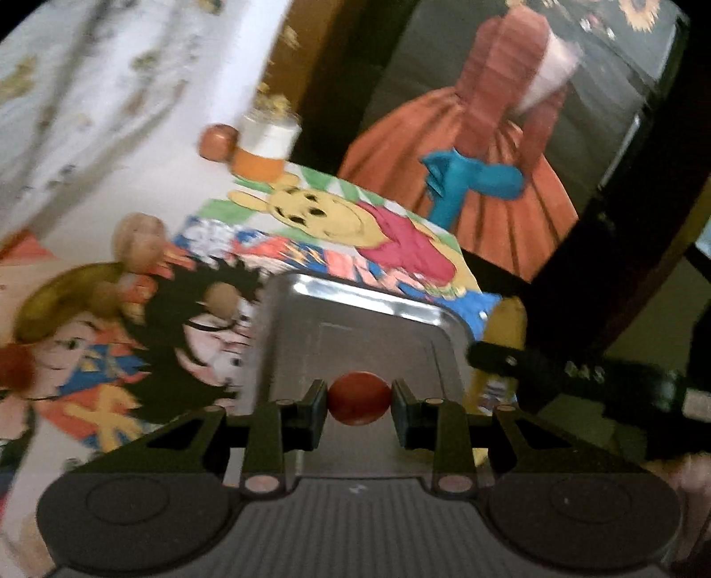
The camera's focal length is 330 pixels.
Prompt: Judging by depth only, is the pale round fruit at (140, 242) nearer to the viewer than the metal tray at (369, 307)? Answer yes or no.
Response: yes

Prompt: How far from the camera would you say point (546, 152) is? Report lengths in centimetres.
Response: 62.8 centimetres

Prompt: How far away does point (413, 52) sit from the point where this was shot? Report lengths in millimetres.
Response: 539 millimetres

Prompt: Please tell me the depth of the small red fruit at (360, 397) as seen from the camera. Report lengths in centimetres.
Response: 14.4 centimetres

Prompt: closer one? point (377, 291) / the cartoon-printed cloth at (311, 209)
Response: point (377, 291)

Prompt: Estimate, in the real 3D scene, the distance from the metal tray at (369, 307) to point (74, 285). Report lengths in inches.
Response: 10.3 inches

